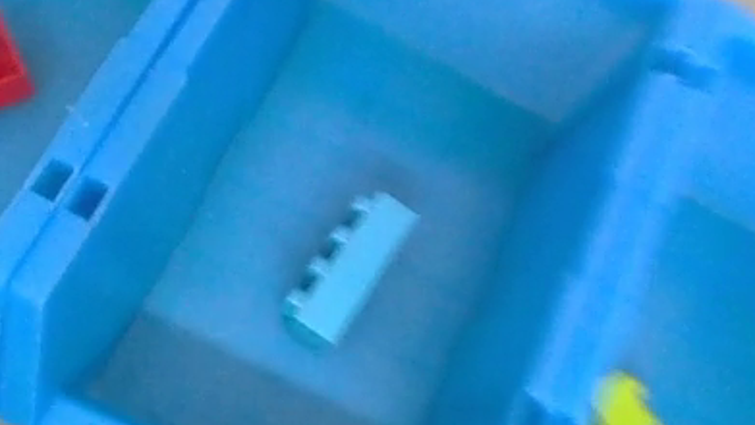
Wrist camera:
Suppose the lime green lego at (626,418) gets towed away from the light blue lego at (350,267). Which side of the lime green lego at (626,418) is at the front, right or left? right
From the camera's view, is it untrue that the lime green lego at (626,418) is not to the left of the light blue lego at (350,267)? no
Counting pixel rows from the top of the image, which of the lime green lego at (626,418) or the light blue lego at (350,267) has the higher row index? the lime green lego
